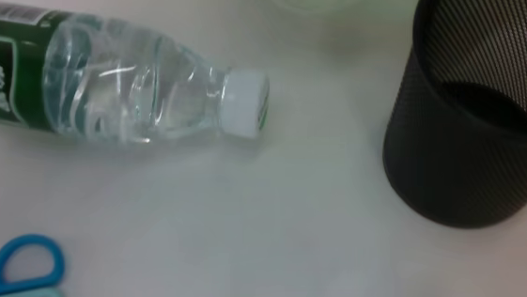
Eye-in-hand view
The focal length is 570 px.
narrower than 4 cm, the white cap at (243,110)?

yes

